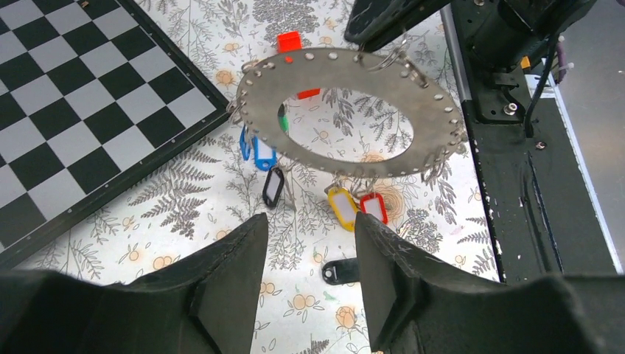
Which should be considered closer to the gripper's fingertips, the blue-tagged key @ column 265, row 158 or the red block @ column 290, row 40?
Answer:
blue-tagged key
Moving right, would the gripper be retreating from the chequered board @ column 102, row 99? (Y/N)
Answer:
Y.
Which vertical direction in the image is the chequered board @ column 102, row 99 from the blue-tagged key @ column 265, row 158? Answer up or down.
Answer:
up
